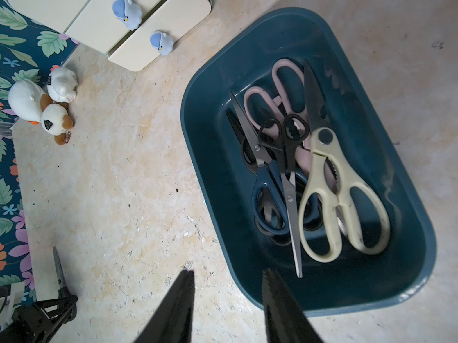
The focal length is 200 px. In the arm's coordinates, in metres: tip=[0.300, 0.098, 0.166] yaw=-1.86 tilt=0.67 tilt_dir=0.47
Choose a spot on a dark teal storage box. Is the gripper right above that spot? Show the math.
Dark teal storage box: pixel (360, 282)
Going straight down, the gripper lands at: (282, 222)
Offset right in the picture ≈ 0.067 m
Offset up in the picture ≈ -0.037 m
Picture right, in the arm's axes = (cos(yaw), sin(yaw)) = (cos(-1.86), sin(-1.86)) = (-0.285, -0.958)
Picture up, in the arm's axes = (-sin(yaw), cos(yaw)) = (0.958, -0.285)
Move = offset right · picture right + offset up · picture up = 0.067 · (-0.285, -0.958) + (-0.037) · (0.958, -0.285) = (-0.055, -0.054) m
Goal = tip + move = (0.300, 0.098) + (-0.055, -0.054) = (0.245, 0.044) m
Length of the move = √((-0.055)² + (-0.054)²) = 0.077 m
Lined up (within 0.02 m)? 0.077 ≥ 0.02, so no
